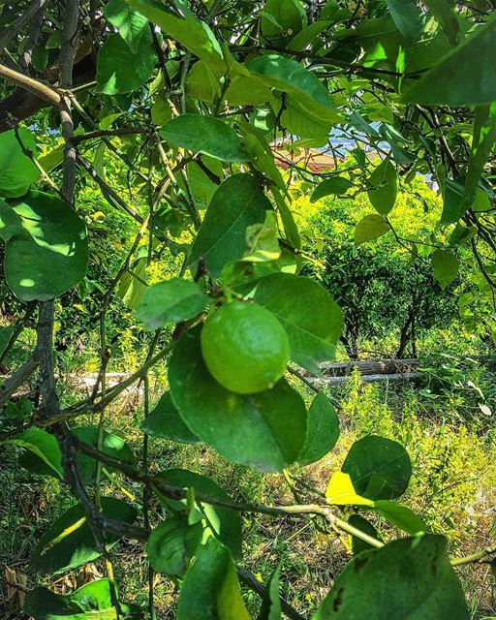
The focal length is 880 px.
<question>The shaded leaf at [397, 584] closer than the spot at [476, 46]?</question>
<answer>no</answer>
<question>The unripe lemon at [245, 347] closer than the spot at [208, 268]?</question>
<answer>yes</answer>
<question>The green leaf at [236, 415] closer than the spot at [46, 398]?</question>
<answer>yes</answer>
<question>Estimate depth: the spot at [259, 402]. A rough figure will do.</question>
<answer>0.48 meters</answer>
